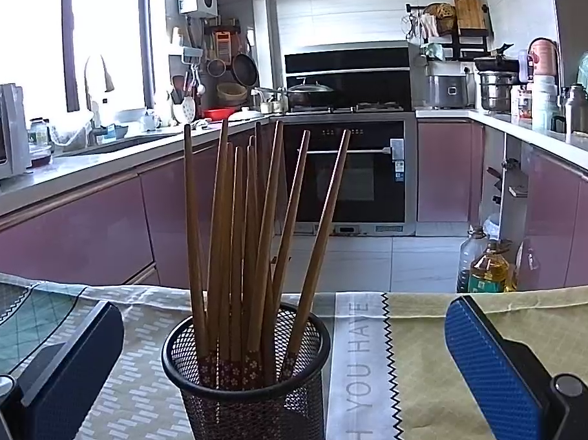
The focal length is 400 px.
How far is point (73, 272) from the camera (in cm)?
89.1
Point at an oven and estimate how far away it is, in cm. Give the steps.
Position in the image: (377, 188)
Edge pixels: (349, 112), (349, 234)
Size in the image = 234 - 112 = 122 px
Real size: about 76.4 cm
Depth = focal length * real size / size in the image = 400 * 76.4 / 122 = 250.5 cm
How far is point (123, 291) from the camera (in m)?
0.421
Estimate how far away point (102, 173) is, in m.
1.016
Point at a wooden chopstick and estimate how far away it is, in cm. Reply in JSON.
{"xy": [313, 273], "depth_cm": 22.2}
